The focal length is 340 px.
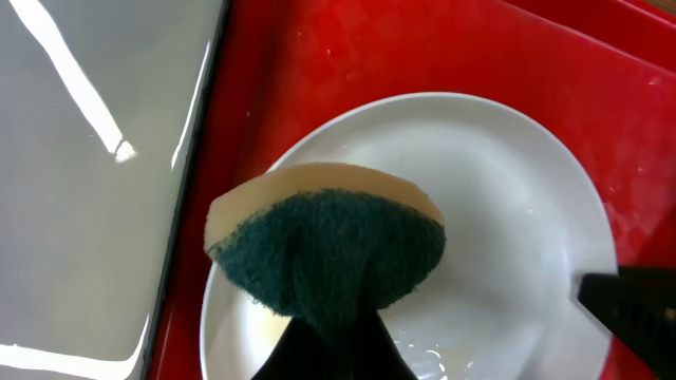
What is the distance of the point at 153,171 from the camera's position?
131 millimetres

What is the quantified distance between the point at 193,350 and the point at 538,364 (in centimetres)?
17.2

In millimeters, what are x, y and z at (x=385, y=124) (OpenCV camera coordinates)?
(20, -29, 147)

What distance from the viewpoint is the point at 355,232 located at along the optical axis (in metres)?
0.069

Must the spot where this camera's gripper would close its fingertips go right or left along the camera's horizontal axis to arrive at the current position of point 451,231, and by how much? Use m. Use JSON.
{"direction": "right", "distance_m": 0.054}

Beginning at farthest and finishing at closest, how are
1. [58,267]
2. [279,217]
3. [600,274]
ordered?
[600,274] → [58,267] → [279,217]

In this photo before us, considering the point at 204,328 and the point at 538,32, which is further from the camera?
the point at 538,32

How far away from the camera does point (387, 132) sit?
149 millimetres

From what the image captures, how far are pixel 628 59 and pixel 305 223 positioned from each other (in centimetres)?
20.5

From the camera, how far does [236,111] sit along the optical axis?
0.136m

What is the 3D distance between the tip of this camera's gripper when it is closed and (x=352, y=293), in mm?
27

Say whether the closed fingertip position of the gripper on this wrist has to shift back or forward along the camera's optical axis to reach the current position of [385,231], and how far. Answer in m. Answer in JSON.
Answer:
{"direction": "back", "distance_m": 0.024}

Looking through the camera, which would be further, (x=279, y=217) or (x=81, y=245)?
(x=81, y=245)

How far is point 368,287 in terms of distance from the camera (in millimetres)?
74

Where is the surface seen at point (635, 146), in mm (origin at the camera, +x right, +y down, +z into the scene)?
(160, -24, 183)

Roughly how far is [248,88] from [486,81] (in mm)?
108

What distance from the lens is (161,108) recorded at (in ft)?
0.426

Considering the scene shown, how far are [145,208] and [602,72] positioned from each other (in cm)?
22.4

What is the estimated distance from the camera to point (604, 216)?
6.94 inches

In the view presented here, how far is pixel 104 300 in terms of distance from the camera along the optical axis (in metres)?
0.132

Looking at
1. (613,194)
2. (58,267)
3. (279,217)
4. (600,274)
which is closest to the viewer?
(279,217)

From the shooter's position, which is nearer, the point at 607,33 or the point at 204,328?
the point at 204,328

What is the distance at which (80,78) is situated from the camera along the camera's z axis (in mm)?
123

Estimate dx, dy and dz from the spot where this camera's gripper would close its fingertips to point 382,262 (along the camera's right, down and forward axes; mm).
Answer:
(10, -19, -22)

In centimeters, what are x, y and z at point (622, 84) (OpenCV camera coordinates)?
(14.8, -5.5, 17.7)

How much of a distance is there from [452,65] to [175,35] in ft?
0.382

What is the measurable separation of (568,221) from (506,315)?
58mm
